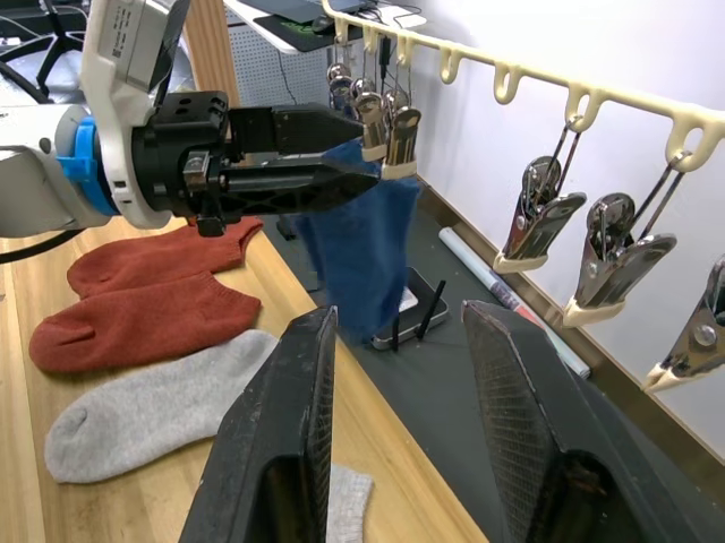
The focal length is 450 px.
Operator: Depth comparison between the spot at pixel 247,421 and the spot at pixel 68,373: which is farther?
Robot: the spot at pixel 68,373
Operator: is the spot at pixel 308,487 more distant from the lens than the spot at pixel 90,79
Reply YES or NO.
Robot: NO
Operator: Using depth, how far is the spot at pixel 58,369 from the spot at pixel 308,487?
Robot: 40.8 cm
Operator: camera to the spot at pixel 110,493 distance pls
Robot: 31.8 cm
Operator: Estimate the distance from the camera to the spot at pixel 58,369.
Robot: 37.5 cm
